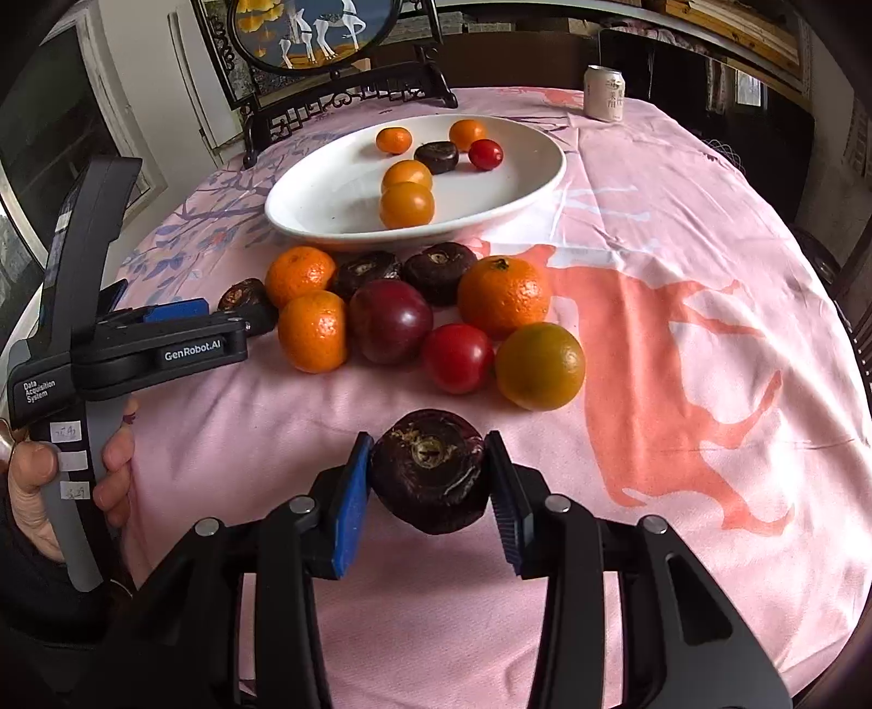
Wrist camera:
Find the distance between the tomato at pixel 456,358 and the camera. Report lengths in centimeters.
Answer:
around 13.4 cm
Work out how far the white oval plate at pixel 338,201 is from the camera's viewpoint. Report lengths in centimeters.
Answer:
around 26.8 cm
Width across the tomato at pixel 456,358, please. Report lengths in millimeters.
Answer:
around 29 mm
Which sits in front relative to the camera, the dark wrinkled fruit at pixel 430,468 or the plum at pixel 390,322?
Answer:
the dark wrinkled fruit
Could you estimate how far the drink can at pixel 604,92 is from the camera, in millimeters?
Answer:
around 324 mm
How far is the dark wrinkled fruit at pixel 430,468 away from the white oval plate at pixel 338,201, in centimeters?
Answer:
around 25.3 cm
